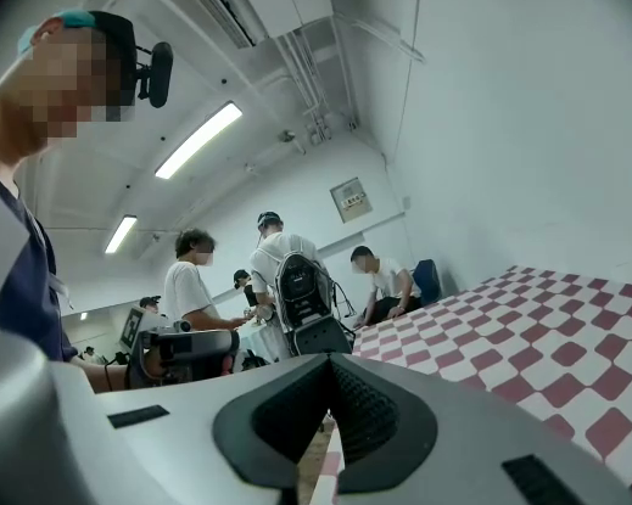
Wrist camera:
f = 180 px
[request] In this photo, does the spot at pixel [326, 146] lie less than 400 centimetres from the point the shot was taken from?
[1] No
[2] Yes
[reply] [2] Yes
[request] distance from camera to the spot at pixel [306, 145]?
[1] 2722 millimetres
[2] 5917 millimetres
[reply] [1] 2722 millimetres
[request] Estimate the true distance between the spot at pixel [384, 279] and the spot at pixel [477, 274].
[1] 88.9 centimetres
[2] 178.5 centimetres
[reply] [1] 88.9 centimetres
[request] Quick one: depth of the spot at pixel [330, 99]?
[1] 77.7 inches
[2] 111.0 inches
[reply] [1] 77.7 inches
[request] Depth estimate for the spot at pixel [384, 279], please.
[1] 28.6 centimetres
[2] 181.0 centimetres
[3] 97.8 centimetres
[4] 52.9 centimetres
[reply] [2] 181.0 centimetres
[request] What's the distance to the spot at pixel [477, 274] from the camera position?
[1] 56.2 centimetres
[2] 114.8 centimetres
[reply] [2] 114.8 centimetres
